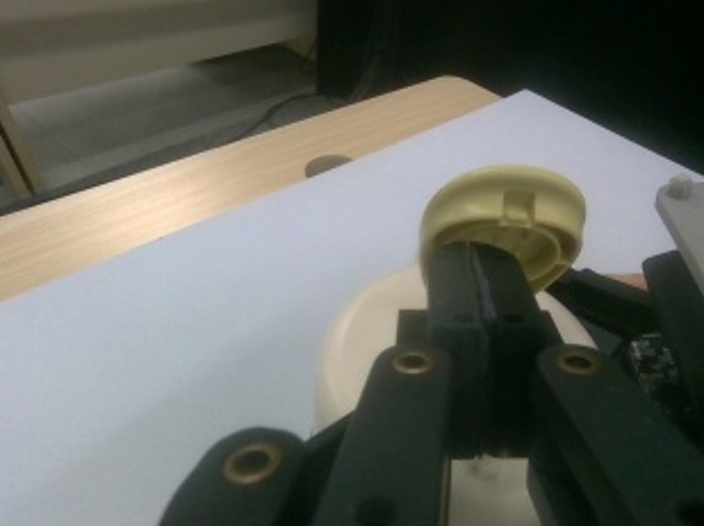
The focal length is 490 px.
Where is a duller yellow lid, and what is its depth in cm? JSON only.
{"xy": [502, 222], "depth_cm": 9.8}
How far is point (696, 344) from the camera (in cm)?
9.7
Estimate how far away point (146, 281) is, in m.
0.275
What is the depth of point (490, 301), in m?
0.085
